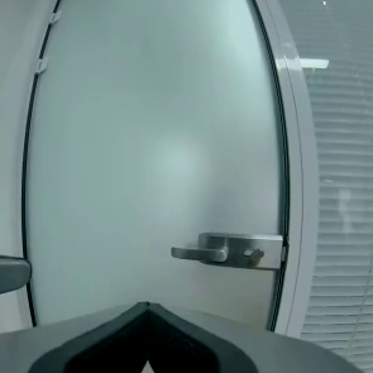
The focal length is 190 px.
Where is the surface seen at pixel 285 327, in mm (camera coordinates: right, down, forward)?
(205, 262, 301)

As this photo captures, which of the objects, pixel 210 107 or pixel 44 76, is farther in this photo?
pixel 44 76

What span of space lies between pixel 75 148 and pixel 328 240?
0.683m

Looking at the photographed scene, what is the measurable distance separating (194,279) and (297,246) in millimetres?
218

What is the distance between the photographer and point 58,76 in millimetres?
624

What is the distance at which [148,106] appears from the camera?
0.465 metres

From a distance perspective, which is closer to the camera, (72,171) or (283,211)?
(283,211)

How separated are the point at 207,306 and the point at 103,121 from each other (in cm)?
55.4

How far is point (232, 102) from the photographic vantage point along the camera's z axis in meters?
0.401

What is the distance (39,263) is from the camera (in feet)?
1.857

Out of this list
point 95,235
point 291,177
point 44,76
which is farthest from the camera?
point 44,76

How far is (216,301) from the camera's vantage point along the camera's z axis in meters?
0.367

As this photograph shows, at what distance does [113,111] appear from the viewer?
1.647 feet

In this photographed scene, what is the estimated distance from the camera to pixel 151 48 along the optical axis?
483mm

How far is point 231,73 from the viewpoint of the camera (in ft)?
1.334

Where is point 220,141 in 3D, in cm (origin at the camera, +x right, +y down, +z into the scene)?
(7.1, -9.2, 40.2)

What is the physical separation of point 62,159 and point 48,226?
0.810 feet
